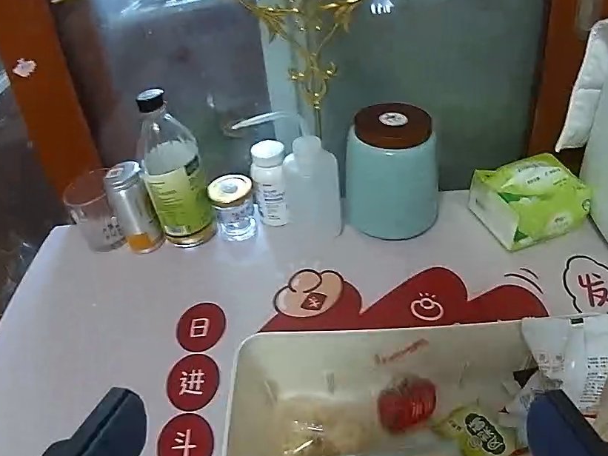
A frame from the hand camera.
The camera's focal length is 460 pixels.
<question>Which way, left or right, should the green tissue pack be dragged across the image to reach the white rectangular tray @ x=282, y=362?</question>
<answer>Left</answer>
<question>The teal canister is the target. Which way does the green tissue pack have to move in the image to reach it, right or left?</question>
<answer>Left</answer>
<question>Down or up in the picture: which way must the teal canister go to end up at the white rectangular tray @ x=282, y=362?</question>
<answer>Down</answer>
<question>Does the width of the teal canister exceed 40 millimeters?</question>
<answer>Yes</answer>
<question>Quick one: in the image, is the white rectangular tray @ x=282, y=362 down or up from the green tissue pack?</question>
<answer>Down</answer>
